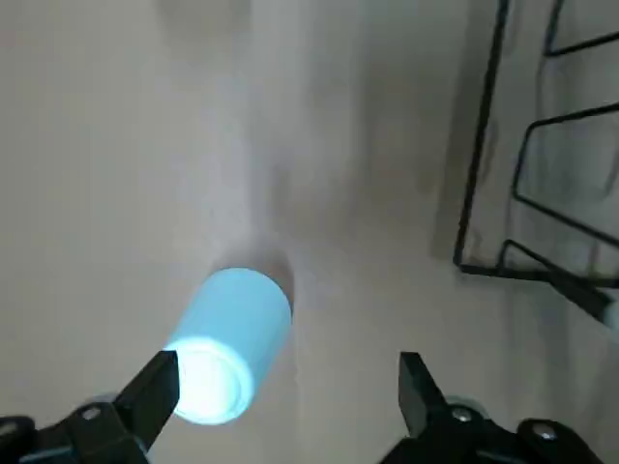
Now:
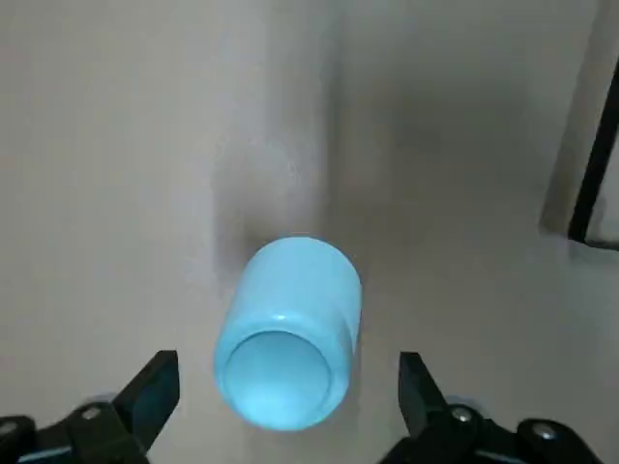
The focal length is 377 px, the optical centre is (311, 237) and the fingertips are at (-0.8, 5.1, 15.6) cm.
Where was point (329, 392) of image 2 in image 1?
[238, 399]
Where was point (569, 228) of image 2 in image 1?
[453, 256]
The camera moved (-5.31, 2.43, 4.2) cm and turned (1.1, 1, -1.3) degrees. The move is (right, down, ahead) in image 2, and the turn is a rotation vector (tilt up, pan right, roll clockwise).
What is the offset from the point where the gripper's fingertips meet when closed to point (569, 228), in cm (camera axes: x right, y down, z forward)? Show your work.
Match in image 1: (453, 256)
Lens distortion: small
With the camera's turn undone = (453, 256) rotated by (-1.1, -1, 1.3) degrees = (445, 266)
Disparity in x = 445 - 569 = -124 px
Pixels from centre = 445 - 311 = 134 px
Depth = (focal length × move right - pixels from centre × move ahead) / disparity = (377 × (-5.31) - 134 × 4.2) / (-124) = (-2001.87 - 562.8) / (-124) = -2564.67 / (-124) = 20.7 cm
Right of the camera ≈ 14.4 cm
Down from the camera ≈ -0.5 cm
Offset = (right, down, depth) - fingertips = (14.4, -0.5, 20.7) - (-0.8, 5.1, 15.6) = (15.2, -5.6, 5.1) cm
Between the fingers? no
